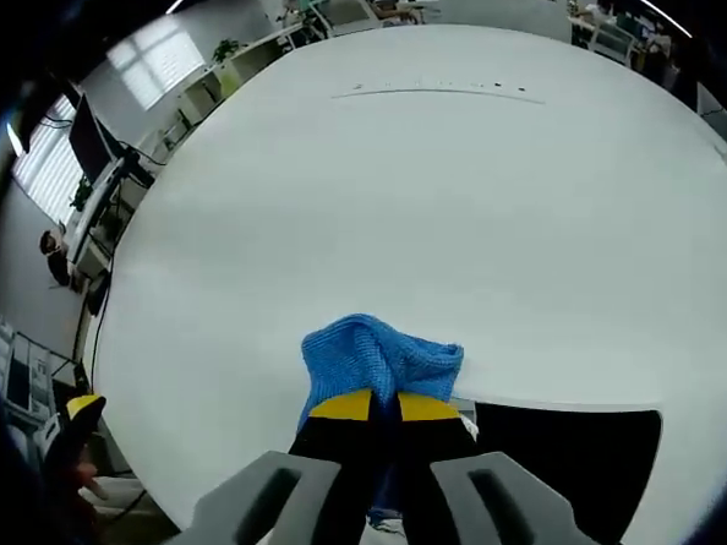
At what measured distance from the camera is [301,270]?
0.605ft

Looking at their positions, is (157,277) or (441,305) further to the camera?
(157,277)

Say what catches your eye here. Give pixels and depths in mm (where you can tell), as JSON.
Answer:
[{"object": "cleaning cloth", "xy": [381, 358], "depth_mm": 105}, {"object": "mirror", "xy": [572, 463]}, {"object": "table", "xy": [431, 200], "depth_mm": 183}]

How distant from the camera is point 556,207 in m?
0.153

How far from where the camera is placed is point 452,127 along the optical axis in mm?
217

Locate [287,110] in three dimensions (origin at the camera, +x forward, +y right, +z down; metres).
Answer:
(0.332, -0.121, -0.252)

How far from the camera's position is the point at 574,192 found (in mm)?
153

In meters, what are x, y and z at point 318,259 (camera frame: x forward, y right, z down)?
(0.185, -0.032, -0.010)

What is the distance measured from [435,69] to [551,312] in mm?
382

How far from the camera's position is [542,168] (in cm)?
17.1

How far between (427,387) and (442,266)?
0.260 feet

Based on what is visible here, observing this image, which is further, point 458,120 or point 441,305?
point 458,120

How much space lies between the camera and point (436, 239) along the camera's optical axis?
16.7cm

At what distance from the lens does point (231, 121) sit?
39.6cm

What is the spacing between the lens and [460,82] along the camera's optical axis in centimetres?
26.3

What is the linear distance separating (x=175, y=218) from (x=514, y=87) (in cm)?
50.5

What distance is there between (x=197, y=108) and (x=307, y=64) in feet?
13.941

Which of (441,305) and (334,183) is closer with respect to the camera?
(441,305)
